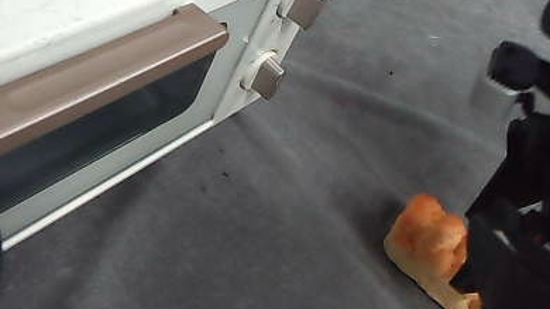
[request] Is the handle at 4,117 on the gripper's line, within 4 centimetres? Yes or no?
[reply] no
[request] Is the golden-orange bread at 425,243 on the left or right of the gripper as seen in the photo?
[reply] Right, I think.
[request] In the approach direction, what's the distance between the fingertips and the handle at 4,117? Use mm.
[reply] Roughly 118 millimetres ahead of the tips.
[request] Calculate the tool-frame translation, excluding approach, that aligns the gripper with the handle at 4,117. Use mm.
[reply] The sideways and vertical offset from the gripper's axis to the handle at 4,117 is 89 millimetres to the left and 27 millimetres down.
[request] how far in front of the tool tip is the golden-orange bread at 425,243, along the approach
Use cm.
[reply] Something like 30 centimetres.
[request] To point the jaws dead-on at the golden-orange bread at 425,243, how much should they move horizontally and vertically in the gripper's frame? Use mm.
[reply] It's 139 millimetres to the right and 208 millimetres down in the gripper's frame.
